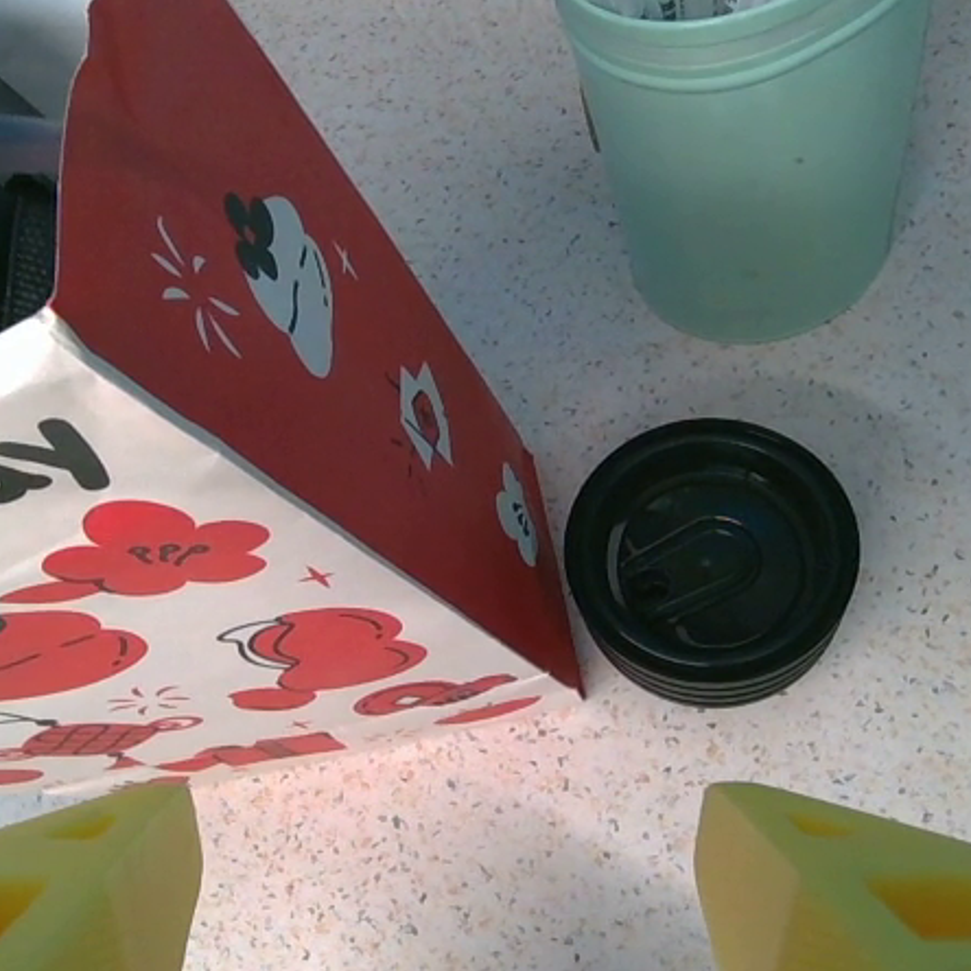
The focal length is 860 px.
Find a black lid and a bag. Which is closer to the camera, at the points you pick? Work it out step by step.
Black lid: at (709, 532), depth: about 28.9 cm
Bag: at (208, 525), depth: about 14.8 cm
Depths: 14.8 < 28.9
Closer: bag
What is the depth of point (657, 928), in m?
0.29
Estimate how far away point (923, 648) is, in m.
0.29
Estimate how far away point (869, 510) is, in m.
0.31
